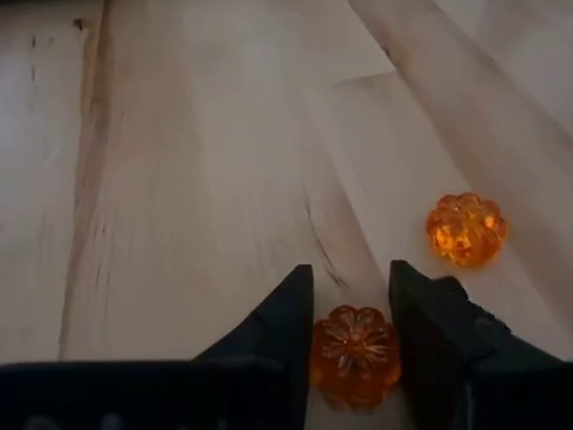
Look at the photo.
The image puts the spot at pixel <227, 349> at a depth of 6.2 centimetres.
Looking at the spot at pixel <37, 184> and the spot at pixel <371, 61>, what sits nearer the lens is the spot at pixel <37, 184>.
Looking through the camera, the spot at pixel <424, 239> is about 10.4 centimetres away.
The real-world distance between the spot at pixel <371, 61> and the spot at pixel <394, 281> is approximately 10.2 centimetres.
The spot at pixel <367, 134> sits 12.9 centimetres from the camera.
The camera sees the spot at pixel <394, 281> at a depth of 9.6 centimetres.
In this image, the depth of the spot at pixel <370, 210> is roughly 11.1 centimetres.
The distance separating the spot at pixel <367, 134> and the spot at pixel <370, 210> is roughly 3.2 centimetres.
